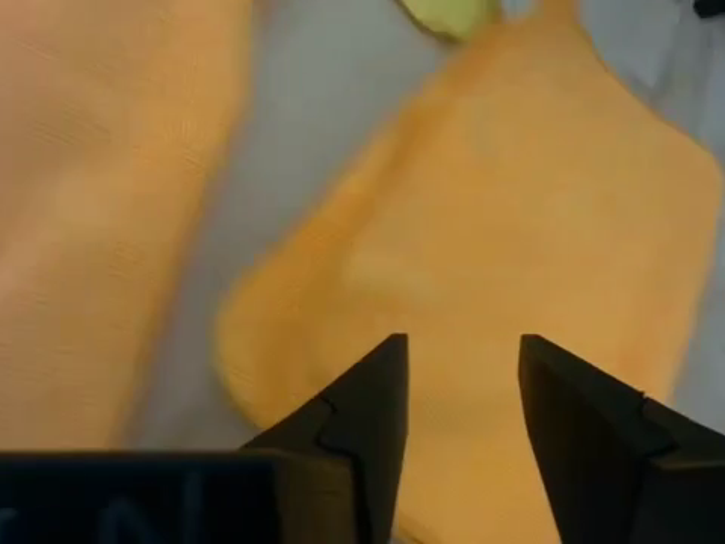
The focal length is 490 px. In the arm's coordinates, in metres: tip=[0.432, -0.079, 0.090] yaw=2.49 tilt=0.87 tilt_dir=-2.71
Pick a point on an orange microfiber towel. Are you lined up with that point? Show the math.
Orange microfiber towel: at (515, 219)
Going straight down, the gripper lands at: (346, 407)
Error right in the picture ~ 0.078 m
Error up in the picture ~ 0.094 m
Picture right, in the arm's axes = (cos(yaw), sin(yaw)) = (cos(2.49), sin(2.49)) = (-0.795, 0.606)
Picture up, in the arm's axes = (-sin(yaw), cos(yaw)) = (-0.606, -0.795)
Move = error right * picture right + error up * picture up = 0.078 * (-0.795, 0.606) + 0.094 * (-0.606, -0.795) = (-0.119, -0.027) m
Target = tip + move = (0.432, -0.079) + (-0.119, -0.027) = (0.313, -0.106) m
Length of the move = sqrt((-0.119)**2 + (-0.027)**2) = 0.122 m
Lined up (within 0.02 m)? 0.122 >= 0.02, so no
